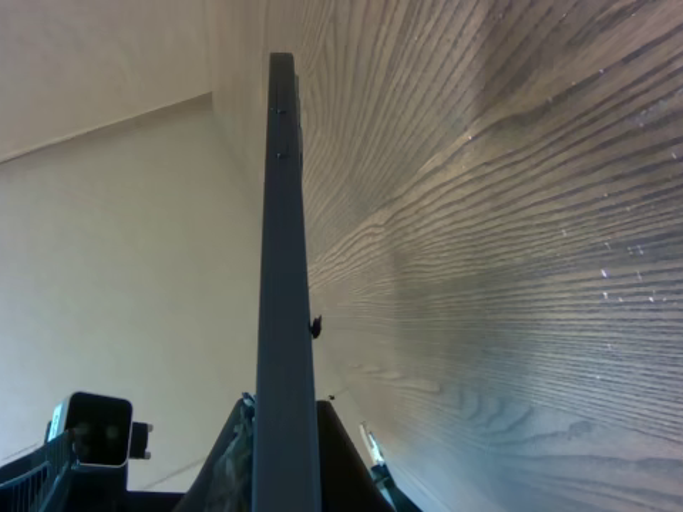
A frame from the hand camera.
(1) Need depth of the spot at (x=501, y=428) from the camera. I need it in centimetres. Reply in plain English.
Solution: The spot at (x=501, y=428) sits 35.6 centimetres from the camera.
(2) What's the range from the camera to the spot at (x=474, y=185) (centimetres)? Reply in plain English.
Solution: In camera coordinates, the spot at (x=474, y=185) has a depth of 25.5 centimetres.
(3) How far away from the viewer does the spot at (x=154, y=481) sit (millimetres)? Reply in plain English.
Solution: The camera is separated from the spot at (x=154, y=481) by 796 millimetres.
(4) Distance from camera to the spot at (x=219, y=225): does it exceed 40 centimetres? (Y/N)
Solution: Y
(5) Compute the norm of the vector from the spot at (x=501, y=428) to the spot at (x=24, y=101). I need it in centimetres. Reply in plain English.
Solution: The spot at (x=501, y=428) and the spot at (x=24, y=101) are 74.2 centimetres apart.
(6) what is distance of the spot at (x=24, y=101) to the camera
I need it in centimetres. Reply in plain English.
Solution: The z-distance from the camera to the spot at (x=24, y=101) is 63.6 centimetres.
